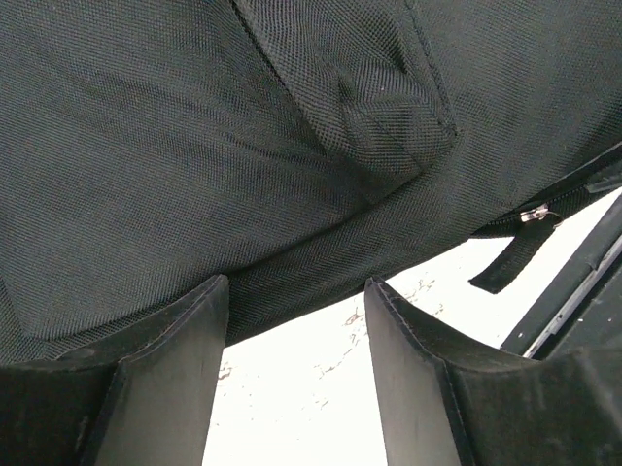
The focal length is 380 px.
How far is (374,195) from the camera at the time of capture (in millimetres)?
130

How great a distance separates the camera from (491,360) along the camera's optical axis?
0.071 meters

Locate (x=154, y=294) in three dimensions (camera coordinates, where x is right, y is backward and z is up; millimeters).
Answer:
(-63, -150, -23)

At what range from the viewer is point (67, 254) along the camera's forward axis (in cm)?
15.6

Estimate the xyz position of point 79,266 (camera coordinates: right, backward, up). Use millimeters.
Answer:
(-97, -156, -12)

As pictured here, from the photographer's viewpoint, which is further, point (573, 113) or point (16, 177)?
point (16, 177)

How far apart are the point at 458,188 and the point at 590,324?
21.5cm

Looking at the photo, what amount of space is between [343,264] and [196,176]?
0.216 ft

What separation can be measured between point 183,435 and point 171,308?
0.034 m

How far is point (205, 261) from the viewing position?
0.481 ft

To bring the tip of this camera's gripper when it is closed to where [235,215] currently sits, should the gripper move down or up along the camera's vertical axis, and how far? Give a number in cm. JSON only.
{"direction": "up", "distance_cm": 2.7}

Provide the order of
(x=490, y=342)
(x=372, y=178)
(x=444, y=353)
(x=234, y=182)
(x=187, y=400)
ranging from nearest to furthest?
1. (x=444, y=353)
2. (x=187, y=400)
3. (x=372, y=178)
4. (x=234, y=182)
5. (x=490, y=342)

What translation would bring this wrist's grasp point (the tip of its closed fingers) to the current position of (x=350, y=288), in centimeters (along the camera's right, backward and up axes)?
(2.1, -0.2, -0.2)

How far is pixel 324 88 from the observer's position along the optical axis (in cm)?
10.6

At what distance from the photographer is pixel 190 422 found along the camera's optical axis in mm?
101

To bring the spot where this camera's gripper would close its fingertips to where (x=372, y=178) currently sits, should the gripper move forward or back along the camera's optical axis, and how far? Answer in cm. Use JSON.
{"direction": "back", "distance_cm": 2.7}

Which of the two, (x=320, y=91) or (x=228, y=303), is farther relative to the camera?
(x=228, y=303)

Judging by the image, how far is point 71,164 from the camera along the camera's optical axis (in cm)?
15.2

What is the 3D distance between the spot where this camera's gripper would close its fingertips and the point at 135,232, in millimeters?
69

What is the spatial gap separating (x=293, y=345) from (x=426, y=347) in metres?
0.193

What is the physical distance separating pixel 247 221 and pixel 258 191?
0.012 meters

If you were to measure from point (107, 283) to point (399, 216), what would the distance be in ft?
0.392

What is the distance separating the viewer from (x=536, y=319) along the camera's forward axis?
271mm

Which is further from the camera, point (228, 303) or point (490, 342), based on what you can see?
point (490, 342)

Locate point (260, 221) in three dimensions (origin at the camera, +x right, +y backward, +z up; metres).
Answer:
(-0.020, -0.143, 0.006)

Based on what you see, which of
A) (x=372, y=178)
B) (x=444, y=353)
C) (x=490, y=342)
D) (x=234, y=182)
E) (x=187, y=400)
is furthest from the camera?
(x=490, y=342)

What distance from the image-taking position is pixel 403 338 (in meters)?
0.088
